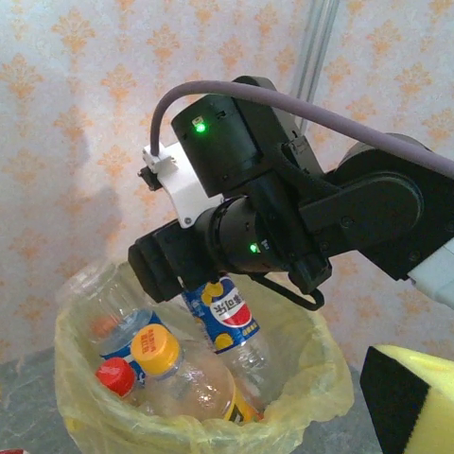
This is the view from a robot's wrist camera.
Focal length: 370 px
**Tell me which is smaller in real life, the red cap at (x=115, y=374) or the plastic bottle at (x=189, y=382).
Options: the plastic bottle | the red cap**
the red cap

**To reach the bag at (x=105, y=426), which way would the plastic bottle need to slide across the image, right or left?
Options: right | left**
left

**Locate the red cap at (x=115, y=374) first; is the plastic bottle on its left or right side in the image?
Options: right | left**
right

